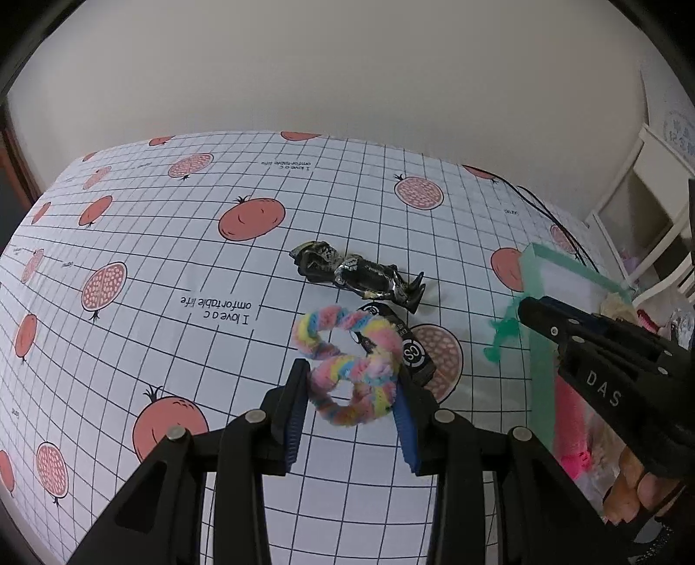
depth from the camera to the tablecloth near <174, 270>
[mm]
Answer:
213 millimetres.
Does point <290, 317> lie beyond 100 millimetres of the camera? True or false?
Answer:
True.
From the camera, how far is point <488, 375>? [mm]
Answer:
192 millimetres.
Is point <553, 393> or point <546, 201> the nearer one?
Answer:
Point <553, 393>.
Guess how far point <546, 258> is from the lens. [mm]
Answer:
248 millimetres.
